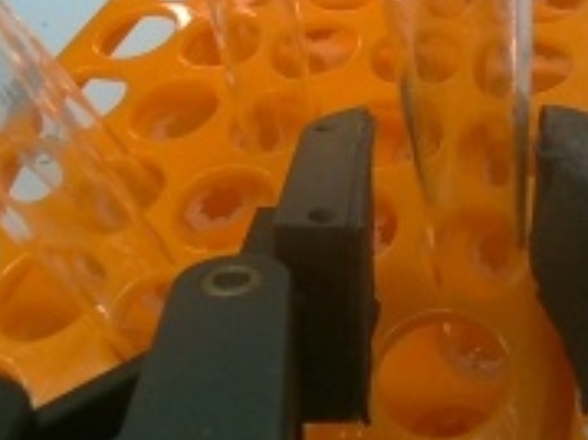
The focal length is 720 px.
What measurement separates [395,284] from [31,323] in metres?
0.062

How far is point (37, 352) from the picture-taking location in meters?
0.119

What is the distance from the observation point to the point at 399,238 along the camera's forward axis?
0.107m

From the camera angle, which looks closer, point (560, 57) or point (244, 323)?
point (244, 323)

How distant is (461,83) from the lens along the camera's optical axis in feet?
0.244

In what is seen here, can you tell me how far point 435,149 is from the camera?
0.272ft

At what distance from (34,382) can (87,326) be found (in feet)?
0.041

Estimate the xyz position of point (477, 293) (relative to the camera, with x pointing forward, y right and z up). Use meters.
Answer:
(0.096, 0.025, -0.010)

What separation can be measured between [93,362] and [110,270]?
0.74 inches

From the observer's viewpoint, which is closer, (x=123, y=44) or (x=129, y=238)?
(x=129, y=238)

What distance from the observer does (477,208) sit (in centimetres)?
8.8

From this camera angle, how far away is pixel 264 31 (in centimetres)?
11.9

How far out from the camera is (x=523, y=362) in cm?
9.5

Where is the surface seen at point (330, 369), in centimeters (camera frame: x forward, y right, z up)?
(7.8, 0.4, -1.6)

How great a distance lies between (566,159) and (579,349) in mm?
22

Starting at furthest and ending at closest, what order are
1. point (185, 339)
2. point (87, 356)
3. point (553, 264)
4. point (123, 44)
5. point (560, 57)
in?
point (123, 44) → point (560, 57) → point (87, 356) → point (553, 264) → point (185, 339)

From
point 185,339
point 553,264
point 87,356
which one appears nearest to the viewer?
point 185,339

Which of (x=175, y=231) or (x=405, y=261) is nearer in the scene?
(x=405, y=261)

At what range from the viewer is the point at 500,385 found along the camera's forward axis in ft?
0.316

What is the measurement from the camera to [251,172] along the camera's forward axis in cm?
13.3

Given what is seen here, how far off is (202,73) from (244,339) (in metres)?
0.102

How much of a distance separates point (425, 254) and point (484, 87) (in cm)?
3.3

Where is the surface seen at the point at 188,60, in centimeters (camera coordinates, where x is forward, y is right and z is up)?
(16.2, -2.3, 3.6)
